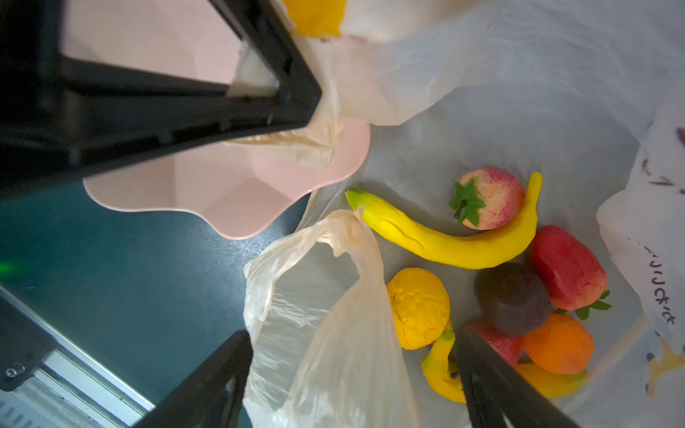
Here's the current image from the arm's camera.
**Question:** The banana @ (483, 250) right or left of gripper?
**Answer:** right

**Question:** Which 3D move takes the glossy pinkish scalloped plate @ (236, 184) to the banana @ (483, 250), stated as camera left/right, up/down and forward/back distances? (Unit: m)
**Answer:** 0.226 to the right, then 0.056 down, then 0.021 forward

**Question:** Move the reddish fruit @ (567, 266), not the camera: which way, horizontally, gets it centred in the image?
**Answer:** left

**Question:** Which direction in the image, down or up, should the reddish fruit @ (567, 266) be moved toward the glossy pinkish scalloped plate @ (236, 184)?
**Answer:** up

